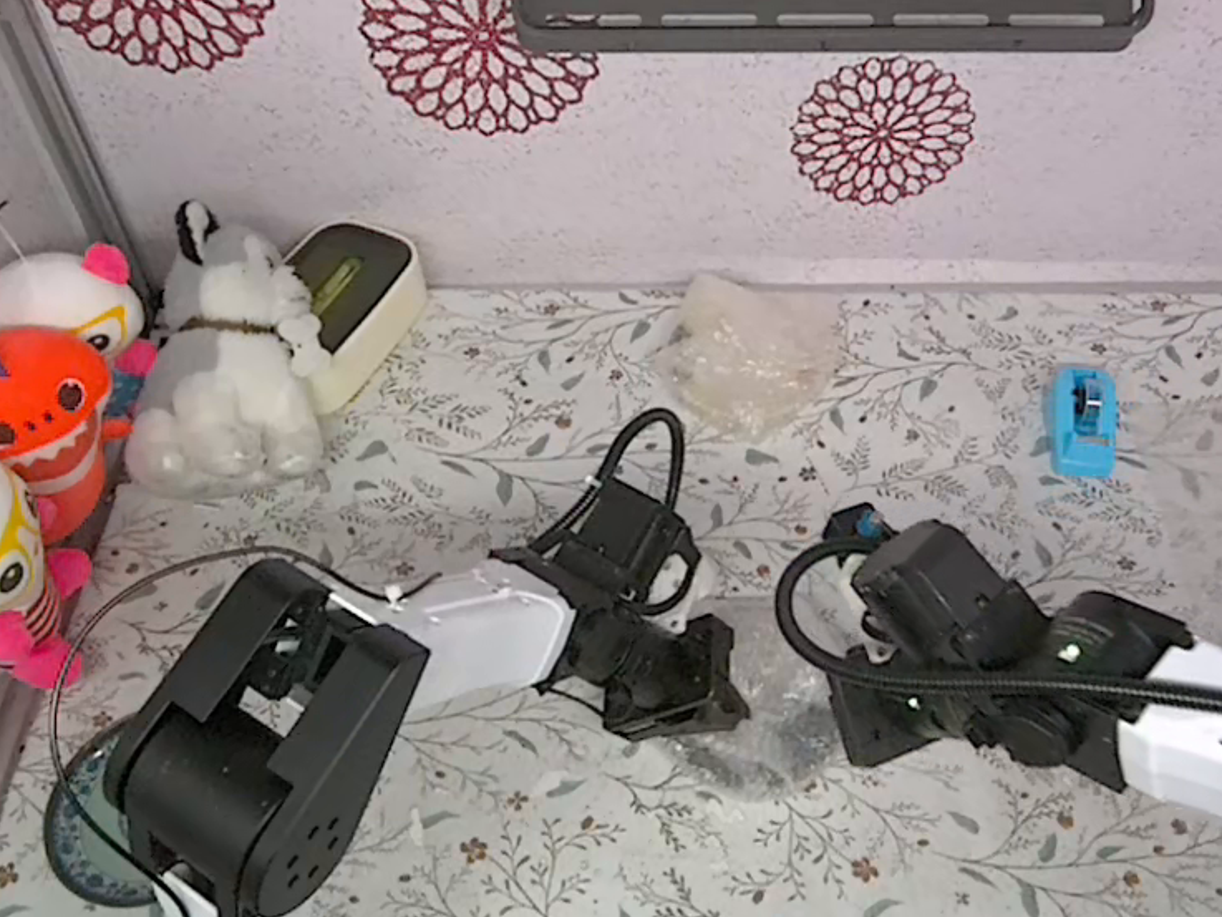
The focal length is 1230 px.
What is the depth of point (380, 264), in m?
1.184
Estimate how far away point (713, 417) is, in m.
1.123
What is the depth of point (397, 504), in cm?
108.1
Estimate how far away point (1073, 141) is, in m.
1.165
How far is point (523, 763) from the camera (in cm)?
93.1
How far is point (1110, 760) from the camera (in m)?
0.566
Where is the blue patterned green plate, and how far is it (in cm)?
(96, 841), 50.8 cm
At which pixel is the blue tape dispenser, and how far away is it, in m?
(1086, 405), 1.098 m
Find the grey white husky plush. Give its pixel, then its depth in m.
(239, 340), 1.025 m
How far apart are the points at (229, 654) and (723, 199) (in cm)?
78.3
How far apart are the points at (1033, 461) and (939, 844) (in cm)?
37.2
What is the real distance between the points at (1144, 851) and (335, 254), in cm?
86.6
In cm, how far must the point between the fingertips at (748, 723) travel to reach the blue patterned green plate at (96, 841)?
51.7
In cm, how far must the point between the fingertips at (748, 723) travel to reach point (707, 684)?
11.0
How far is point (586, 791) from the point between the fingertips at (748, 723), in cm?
13.1
